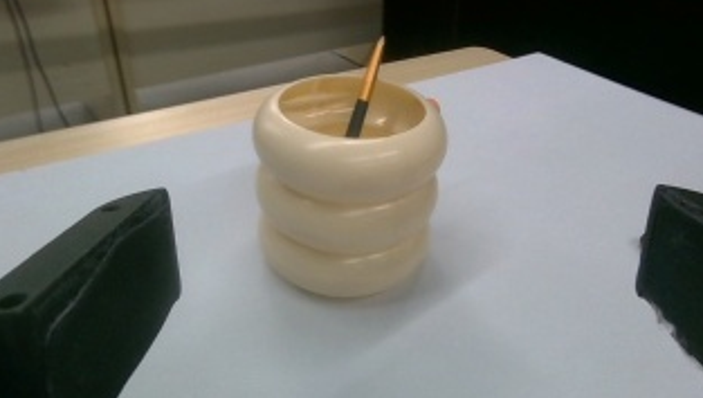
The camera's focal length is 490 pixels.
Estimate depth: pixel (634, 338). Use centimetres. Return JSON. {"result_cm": 26.3}
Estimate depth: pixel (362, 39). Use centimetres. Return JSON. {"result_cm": 195.6}
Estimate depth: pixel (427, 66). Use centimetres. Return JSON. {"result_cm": 63.9}
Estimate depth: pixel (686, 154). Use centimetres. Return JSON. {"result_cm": 43.8}
